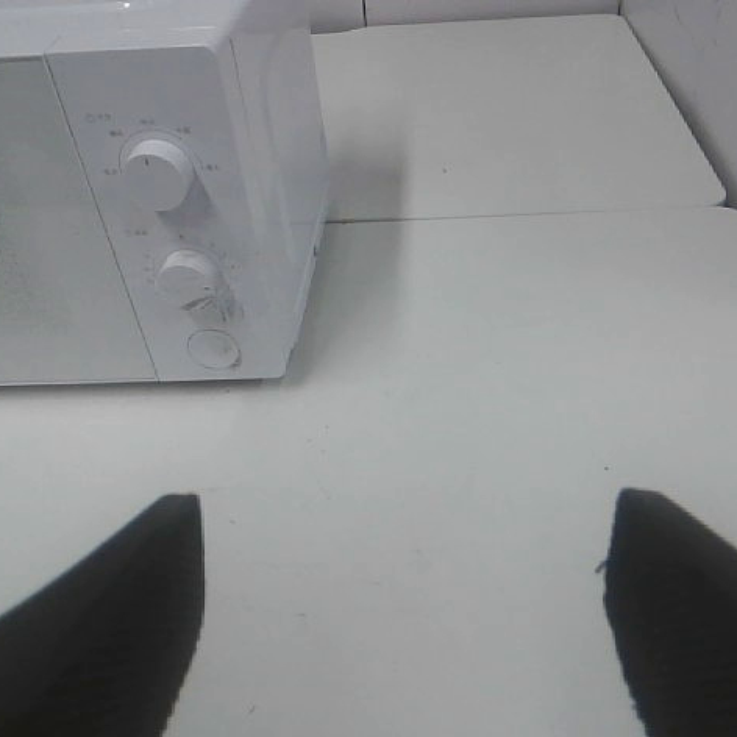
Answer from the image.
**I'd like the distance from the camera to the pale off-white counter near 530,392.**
55 cm

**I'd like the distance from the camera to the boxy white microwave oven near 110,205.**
47 cm

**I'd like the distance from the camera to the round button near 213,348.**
54 cm

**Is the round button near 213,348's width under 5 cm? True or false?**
true

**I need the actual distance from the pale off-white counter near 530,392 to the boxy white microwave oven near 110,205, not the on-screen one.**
30 cm

